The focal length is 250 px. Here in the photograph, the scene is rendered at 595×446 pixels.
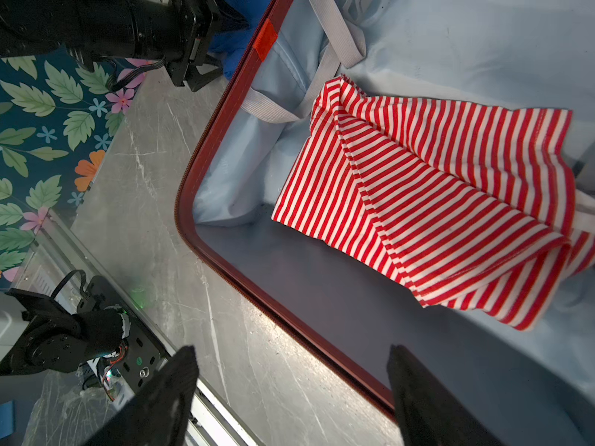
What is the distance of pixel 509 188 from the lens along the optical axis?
0.701 feet

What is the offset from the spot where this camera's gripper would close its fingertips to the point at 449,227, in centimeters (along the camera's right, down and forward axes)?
(14.1, -4.4, 13.6)

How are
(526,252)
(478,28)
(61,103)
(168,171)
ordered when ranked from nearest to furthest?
(526,252) → (478,28) → (168,171) → (61,103)

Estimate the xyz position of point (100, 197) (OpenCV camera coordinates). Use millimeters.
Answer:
(-382, -46, 471)

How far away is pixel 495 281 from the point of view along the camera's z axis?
0.21 m

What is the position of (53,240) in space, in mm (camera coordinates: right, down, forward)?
(-500, 33, 496)

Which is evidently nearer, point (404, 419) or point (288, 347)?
point (404, 419)

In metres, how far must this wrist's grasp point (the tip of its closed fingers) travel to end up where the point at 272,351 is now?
0.25

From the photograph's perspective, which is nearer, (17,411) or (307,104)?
(307,104)

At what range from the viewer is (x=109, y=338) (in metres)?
0.35

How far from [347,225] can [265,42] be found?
195mm

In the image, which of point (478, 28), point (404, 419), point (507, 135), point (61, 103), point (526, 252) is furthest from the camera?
point (61, 103)

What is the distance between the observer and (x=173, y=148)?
0.42 m

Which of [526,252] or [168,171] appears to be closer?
[526,252]

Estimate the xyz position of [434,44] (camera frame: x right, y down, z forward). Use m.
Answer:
(0.161, -0.197, 0.295)

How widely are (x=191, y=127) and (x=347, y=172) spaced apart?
0.30m

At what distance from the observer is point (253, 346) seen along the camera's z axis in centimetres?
32.6

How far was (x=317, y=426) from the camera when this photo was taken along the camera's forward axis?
11.36 inches

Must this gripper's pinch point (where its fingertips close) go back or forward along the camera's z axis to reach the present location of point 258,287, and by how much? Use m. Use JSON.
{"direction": "forward", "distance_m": 0.127}

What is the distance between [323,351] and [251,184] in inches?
7.52

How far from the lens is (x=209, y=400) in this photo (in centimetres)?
33.3

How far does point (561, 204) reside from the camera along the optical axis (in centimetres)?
19.5

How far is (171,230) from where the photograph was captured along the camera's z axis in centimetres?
40.0

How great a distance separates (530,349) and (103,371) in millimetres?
535

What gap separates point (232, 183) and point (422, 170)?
0.20m

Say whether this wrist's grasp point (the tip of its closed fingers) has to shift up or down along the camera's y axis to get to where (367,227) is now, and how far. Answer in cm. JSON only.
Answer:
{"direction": "up", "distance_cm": 4.4}

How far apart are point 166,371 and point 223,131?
0.22 meters
